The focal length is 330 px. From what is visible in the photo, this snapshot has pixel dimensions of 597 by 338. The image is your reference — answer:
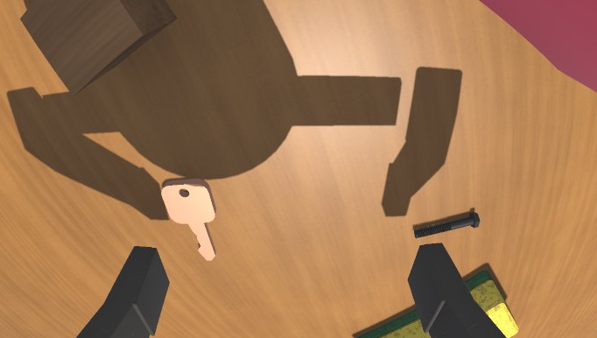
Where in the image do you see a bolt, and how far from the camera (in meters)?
(449, 225), 0.130 meters

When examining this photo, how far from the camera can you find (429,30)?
90mm

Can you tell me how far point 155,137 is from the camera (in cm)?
10.6

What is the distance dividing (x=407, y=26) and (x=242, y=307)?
15.0 centimetres

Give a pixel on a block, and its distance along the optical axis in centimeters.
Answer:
(95, 15), 5.9 centimeters

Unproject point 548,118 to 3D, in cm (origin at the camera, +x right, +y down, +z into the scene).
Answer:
(10.3, -2.0, 10.8)

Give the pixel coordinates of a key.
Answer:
[192, 209]

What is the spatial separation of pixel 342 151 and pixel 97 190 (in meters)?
0.098

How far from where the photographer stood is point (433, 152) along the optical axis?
0.375ft

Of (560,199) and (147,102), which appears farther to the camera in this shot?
(560,199)

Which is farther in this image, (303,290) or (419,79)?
(303,290)

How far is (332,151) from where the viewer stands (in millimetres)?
112

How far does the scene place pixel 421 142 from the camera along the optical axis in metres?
0.112

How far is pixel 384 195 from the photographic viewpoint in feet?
0.407

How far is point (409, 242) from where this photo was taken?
14.0 cm

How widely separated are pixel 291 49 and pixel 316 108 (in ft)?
0.068

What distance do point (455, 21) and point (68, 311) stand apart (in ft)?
0.865

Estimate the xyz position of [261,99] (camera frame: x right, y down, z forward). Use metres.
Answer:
(-0.012, -0.022, 0.101)

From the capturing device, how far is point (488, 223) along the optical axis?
0.451 ft
